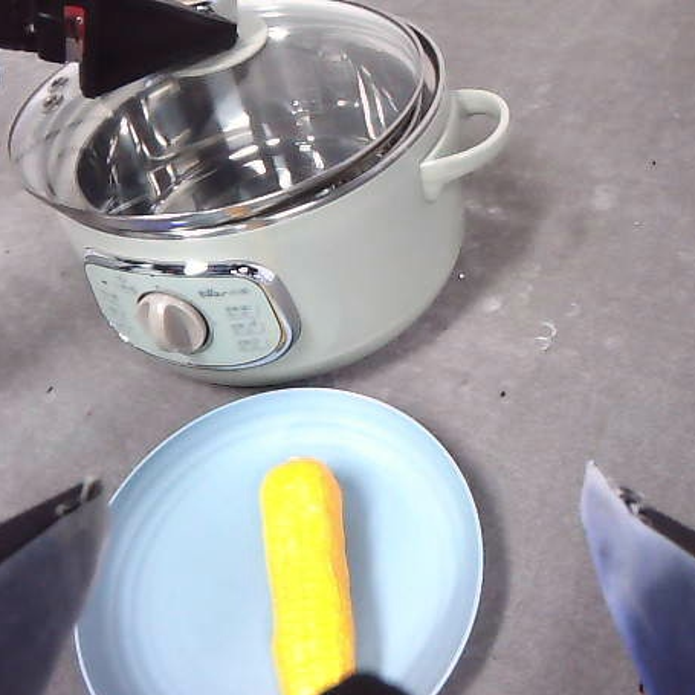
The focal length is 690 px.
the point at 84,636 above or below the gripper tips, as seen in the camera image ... below
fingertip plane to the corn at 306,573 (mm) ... 143
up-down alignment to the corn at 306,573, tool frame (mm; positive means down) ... 130
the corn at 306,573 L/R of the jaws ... left
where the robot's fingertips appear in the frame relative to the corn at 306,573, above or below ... above
